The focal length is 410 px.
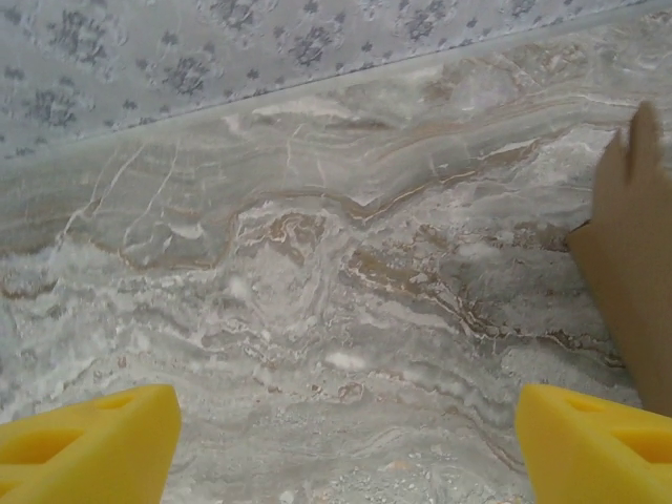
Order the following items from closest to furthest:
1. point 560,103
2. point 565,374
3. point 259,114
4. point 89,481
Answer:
point 89,481 → point 565,374 → point 259,114 → point 560,103

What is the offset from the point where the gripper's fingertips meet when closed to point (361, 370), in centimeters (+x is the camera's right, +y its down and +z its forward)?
(1.6, 6.4, 25.6)

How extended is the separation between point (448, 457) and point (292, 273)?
0.661ft

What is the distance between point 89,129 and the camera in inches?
15.02

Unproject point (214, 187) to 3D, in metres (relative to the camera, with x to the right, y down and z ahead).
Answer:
(-0.116, -0.060, 0.379)

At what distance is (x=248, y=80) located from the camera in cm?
39.4

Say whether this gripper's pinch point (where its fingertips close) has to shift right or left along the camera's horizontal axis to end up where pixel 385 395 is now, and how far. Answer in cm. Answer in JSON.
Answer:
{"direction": "right", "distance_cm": 3.6}

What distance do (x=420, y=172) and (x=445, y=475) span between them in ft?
0.872

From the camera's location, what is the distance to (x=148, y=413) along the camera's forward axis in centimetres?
8.1

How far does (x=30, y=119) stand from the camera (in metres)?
0.351

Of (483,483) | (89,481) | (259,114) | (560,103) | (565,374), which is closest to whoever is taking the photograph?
(89,481)

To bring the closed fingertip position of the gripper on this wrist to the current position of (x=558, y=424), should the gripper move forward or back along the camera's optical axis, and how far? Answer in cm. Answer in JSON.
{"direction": "back", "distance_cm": 1.7}

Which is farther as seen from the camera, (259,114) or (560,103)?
(560,103)

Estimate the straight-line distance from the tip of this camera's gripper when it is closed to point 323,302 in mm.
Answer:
268

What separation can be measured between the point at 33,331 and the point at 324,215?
0.865 feet

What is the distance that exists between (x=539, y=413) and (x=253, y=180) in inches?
13.32

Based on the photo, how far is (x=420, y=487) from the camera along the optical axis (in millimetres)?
330

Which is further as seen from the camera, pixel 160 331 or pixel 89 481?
pixel 160 331

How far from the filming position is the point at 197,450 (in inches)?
12.81

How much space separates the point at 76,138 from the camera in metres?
0.381

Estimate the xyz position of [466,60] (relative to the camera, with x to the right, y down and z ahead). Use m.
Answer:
(0.132, -0.202, 0.430)

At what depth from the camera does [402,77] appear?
42.0 centimetres

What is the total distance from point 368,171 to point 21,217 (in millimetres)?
313

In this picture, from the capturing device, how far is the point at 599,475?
2.54 inches

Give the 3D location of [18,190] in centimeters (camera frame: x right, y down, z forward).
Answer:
(-29.0, -5.6, 36.6)

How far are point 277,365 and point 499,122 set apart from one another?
0.319 metres
